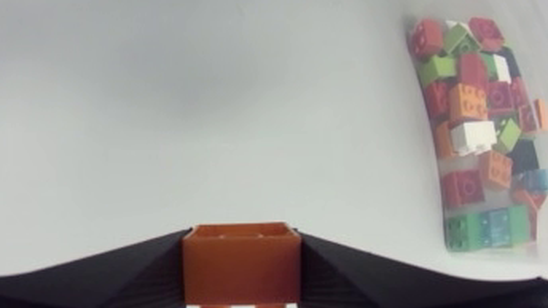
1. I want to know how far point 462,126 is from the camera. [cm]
26.8 cm.
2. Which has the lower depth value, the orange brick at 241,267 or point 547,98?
The orange brick at 241,267.
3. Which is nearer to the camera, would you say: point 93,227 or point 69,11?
Point 93,227.
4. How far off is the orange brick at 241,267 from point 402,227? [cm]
23.6 cm.
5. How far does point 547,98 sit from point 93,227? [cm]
32.3 cm.
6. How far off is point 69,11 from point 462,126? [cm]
38.6 cm.
